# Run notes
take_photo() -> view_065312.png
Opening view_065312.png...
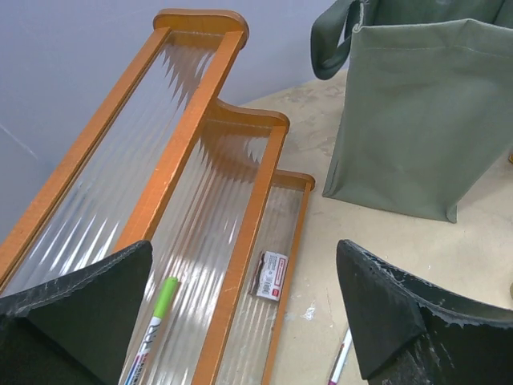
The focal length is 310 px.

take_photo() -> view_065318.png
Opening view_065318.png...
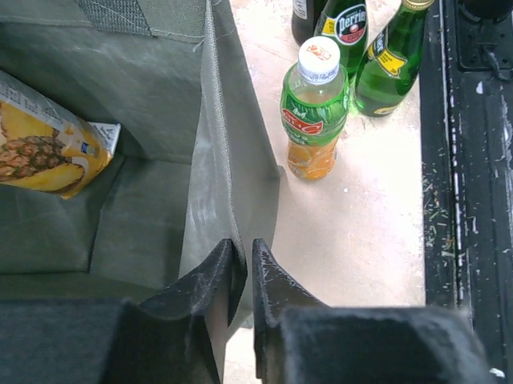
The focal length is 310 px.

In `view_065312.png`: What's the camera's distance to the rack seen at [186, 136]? About 255 millimeters from the camera.
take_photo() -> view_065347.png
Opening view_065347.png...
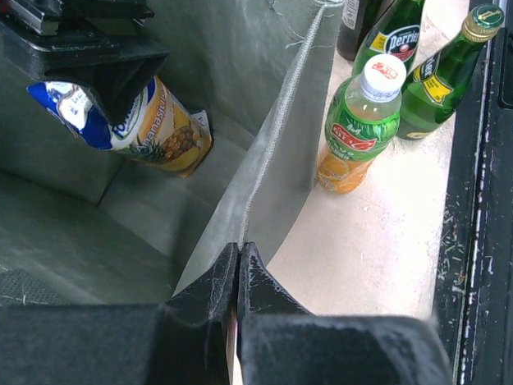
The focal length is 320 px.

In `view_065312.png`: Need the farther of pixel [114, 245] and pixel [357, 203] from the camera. Pixel [357, 203] is the farther one.
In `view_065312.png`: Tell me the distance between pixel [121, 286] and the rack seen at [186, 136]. Close to 162 millimeters.
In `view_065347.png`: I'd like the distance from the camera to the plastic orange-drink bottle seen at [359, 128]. Its depth is about 257 millimeters.
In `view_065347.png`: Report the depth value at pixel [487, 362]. Estimated at 354 millimeters.
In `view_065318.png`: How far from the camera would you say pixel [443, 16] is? It's about 462 millimeters away.
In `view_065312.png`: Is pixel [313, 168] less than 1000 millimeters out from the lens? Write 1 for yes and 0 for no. 1
